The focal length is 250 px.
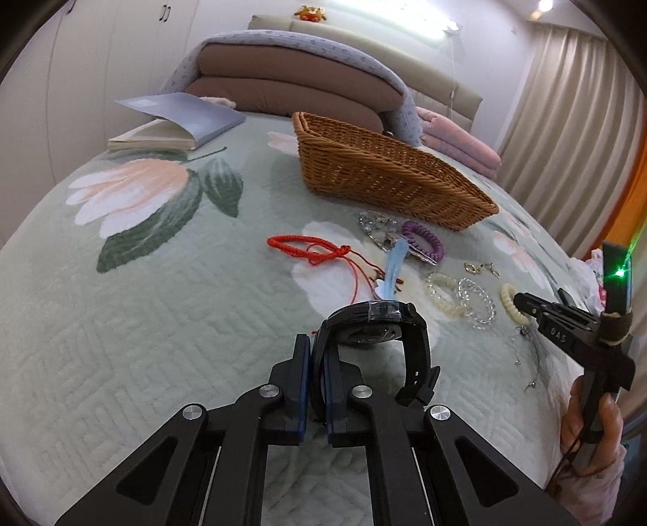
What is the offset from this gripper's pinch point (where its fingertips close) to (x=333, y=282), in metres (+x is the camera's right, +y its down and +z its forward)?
(0.010, -0.031, 0.042)

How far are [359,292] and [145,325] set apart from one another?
139 mm

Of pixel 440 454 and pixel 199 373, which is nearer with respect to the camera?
pixel 440 454

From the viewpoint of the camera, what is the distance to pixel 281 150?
0.351m

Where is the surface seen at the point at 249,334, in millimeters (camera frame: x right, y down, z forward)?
(-37, 31, 127)

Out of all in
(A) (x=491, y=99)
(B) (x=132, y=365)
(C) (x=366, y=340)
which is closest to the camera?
(B) (x=132, y=365)

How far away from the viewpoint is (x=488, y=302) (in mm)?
213

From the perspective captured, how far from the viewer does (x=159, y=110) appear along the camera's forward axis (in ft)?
0.858

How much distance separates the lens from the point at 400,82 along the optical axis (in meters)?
0.586

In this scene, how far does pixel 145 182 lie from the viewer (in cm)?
20.4

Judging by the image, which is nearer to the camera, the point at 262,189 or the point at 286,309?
the point at 286,309

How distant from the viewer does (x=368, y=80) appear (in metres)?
0.574

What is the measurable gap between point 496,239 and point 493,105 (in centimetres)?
230.8

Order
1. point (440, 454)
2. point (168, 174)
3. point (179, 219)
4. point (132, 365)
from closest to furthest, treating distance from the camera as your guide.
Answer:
point (440, 454) < point (132, 365) < point (179, 219) < point (168, 174)

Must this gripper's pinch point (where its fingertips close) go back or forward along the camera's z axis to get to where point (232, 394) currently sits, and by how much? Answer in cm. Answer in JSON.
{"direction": "back", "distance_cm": 2.8}

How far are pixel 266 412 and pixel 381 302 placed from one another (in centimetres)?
6.8

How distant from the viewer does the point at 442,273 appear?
22.4 centimetres

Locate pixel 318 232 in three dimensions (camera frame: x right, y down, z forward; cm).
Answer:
(0.0, -3.8, 21.2)

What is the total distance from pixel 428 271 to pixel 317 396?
16.8cm

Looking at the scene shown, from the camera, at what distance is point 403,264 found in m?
0.215

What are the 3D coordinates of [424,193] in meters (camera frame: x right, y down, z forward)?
(0.120, -0.094, 0.254)

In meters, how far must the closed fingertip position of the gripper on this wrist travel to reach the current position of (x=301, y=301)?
0.031

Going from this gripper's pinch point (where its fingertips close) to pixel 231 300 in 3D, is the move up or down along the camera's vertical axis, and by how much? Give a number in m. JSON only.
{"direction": "up", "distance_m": 0.021}

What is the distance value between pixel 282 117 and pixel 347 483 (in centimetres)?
74.8

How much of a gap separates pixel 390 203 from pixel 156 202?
250 mm

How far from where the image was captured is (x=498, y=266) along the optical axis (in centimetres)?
28.7

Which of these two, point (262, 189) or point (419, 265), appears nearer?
point (419, 265)
